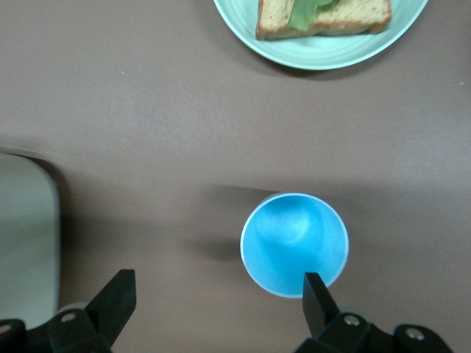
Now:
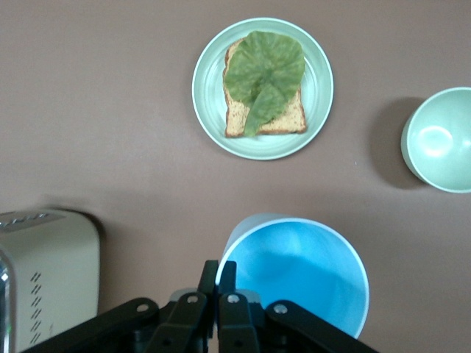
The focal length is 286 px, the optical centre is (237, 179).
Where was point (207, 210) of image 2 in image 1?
[225, 157]
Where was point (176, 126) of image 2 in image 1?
[179, 24]
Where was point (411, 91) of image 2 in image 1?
out of view
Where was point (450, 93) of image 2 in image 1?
out of view
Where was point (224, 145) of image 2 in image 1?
[257, 46]
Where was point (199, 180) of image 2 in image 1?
[214, 109]
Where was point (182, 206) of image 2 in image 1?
[186, 149]
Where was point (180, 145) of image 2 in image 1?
[185, 54]
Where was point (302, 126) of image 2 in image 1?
[385, 15]
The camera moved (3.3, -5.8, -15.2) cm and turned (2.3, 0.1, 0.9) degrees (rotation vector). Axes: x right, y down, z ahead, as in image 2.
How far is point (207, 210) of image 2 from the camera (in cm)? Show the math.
Same point in image 1: (225, 157)
Lens distortion: small
Corrected for the turn = (225, 157) rotated by (-2.3, -0.1, -0.9) degrees = (224, 169)
Shift in y = 169 − 210 = -41 px
Pixels from centre = 169 − 179 = -10 px
Depth = (focal length × move down − pixels from centre × move ahead) ÷ shift = (286 × (-5.8) − (-10) × (-15.2)) ÷ (-41) = (-1658.8 − 152) ÷ (-41) = -1810.8 ÷ (-41) = 44.2 cm
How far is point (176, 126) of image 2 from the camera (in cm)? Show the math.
Same point in image 1: (179, 24)
Lens distortion: small
Corrected for the turn = (179, 24) rotated by (-2.3, -0.1, -0.9) degrees = (177, 39)
Shift in y = 39 − 126 = -87 px
Pixels from centre = 39 − 179 = -140 px
Depth = (focal length × move down − pixels from centre × move ahead) ÷ shift = (286 × (-5.8) − (-140) × (-15.2)) ÷ (-87) = (-1658.8 − 2128) ÷ (-87) = -3786.8 ÷ (-87) = 43.5 cm
